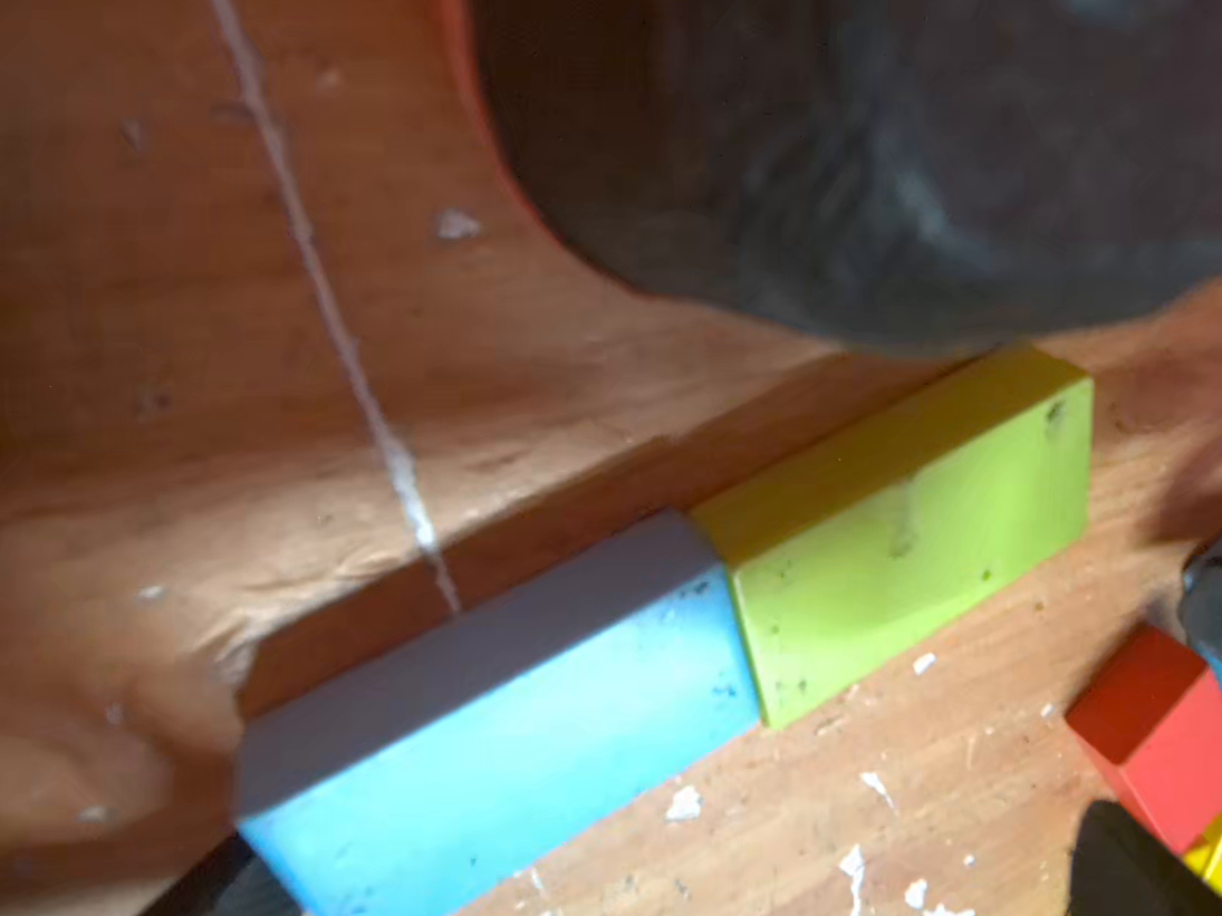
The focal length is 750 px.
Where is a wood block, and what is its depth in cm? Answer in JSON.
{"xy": [1146, 721], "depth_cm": 16.1}
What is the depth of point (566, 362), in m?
0.088
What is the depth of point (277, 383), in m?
0.075
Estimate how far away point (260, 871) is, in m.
0.086
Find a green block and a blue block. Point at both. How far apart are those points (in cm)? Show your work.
Green block: at (893, 526), depth ≈ 10.3 cm
Blue block: at (446, 762), depth ≈ 8.5 cm
Offset across the image ≈ 6.0 cm
Depth offset = 10.3 - 8.5 = 1.8 cm
Straight-line distance = √(offset across the image² + depth offset²) = √(6.0² + 1.8²) = 6.3 cm
